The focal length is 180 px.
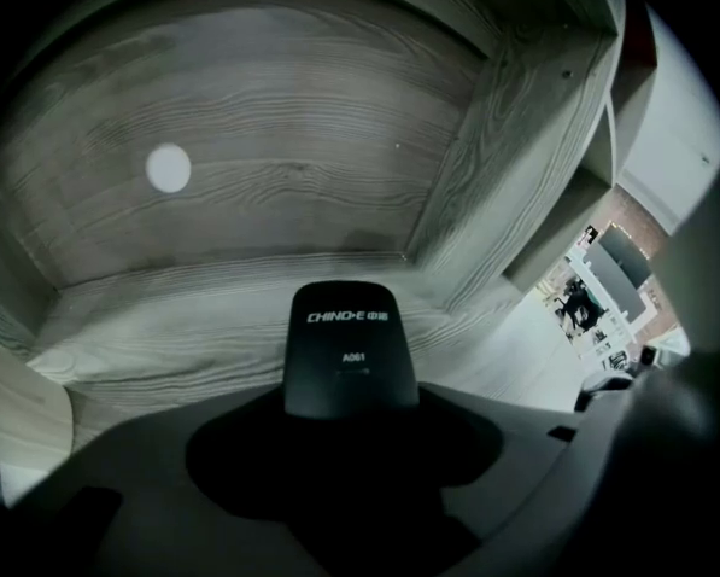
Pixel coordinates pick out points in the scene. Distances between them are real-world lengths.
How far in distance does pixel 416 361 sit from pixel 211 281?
22.8 centimetres

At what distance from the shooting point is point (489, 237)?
157mm

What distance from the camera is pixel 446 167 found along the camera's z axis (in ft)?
0.62

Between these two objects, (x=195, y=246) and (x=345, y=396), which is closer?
(x=345, y=396)

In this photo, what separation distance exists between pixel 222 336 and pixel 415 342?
0.18 m

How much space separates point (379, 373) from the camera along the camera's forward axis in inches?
3.15

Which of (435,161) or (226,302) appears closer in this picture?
(226,302)

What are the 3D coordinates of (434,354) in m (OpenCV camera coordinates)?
(0.075, 0.066, 0.170)

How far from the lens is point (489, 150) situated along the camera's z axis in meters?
0.14

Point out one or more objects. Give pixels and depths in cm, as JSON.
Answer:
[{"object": "black telephone", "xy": [349, 348], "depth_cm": 8.5}]

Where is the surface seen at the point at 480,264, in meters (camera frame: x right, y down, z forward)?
(0.124, -0.025, 0.170)

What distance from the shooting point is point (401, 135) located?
160 mm

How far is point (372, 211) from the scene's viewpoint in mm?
220

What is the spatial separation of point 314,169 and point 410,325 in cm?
18.9

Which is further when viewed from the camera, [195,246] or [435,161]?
[435,161]

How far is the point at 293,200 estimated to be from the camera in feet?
0.59

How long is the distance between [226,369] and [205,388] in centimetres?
2.2

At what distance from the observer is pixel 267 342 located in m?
0.14
